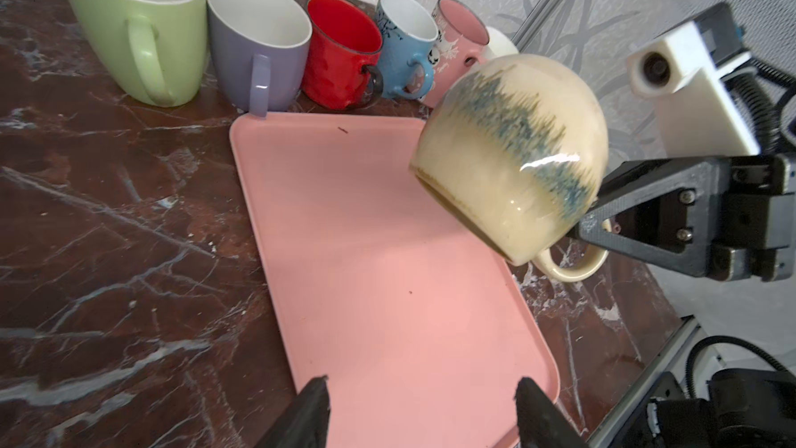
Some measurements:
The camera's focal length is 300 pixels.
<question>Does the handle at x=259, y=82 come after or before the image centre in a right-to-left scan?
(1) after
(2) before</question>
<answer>(1)</answer>
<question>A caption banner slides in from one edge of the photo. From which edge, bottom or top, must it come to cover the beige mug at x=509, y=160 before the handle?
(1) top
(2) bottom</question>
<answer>(2)</answer>
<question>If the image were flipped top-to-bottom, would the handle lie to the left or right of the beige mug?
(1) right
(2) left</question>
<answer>(2)</answer>
